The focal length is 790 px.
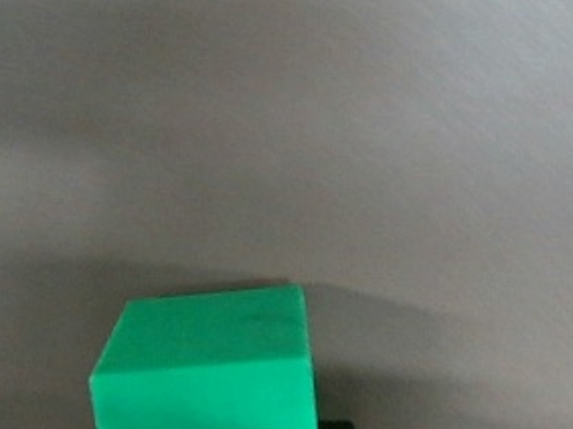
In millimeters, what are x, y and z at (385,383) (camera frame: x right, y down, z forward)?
(21, 36, 168)

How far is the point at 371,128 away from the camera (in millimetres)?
155

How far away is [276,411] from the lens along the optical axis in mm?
130

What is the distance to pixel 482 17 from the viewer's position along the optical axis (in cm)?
15.0

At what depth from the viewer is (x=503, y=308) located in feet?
0.54

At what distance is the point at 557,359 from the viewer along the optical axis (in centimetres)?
16.7

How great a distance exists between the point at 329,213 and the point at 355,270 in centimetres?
1.3

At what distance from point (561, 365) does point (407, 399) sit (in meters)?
0.03

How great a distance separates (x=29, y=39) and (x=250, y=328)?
71 mm

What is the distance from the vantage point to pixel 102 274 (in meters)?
0.16

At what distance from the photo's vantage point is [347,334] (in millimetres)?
166

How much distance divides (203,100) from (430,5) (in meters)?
0.05

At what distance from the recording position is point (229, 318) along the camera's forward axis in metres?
0.15

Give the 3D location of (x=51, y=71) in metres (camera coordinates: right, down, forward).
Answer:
(-0.046, -0.028, 0.153)

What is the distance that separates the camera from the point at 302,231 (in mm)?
161

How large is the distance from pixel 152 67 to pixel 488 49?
0.216 feet

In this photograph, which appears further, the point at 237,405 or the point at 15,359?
the point at 15,359

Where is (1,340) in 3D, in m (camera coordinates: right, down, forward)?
(-0.061, 0.027, 0.167)

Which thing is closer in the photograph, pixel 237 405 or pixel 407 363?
pixel 237 405

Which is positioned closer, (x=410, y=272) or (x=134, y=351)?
(x=134, y=351)

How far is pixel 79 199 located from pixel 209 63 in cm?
3.8
